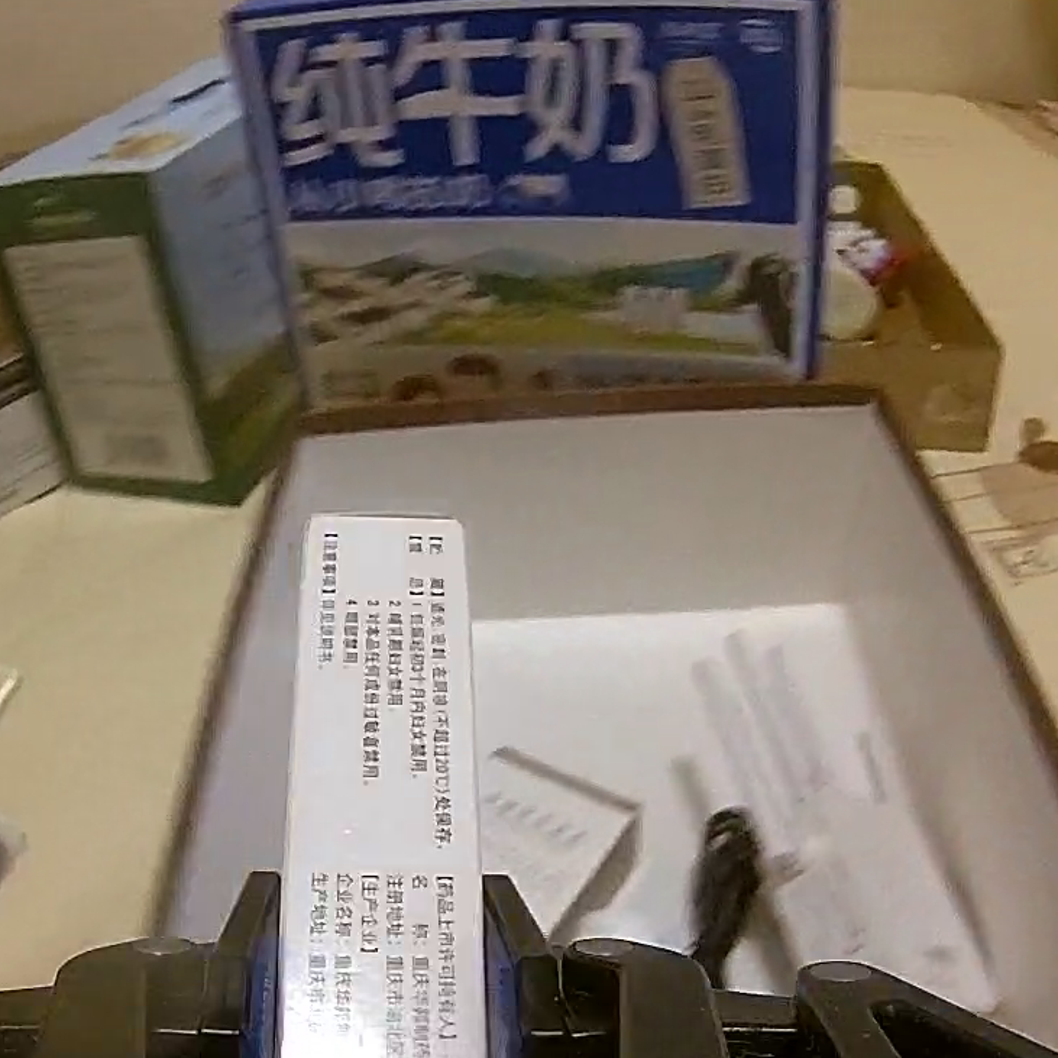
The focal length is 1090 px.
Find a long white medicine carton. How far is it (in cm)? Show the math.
Location: (375, 785)
Opposite edges: (284, 857), (479, 857)
Size in the image = 479 - 284 = 195 px
True size: about 2.2 cm
Distance = focal length * true size / size in the image = 1090 * 2.2 / 195 = 12.3 cm
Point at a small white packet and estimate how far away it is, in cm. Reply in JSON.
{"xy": [556, 828], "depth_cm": 36.4}
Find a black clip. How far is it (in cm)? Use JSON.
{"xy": [730, 886], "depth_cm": 35.3}
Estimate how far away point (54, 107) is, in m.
1.102
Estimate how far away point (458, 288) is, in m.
0.425
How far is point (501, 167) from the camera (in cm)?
38.3
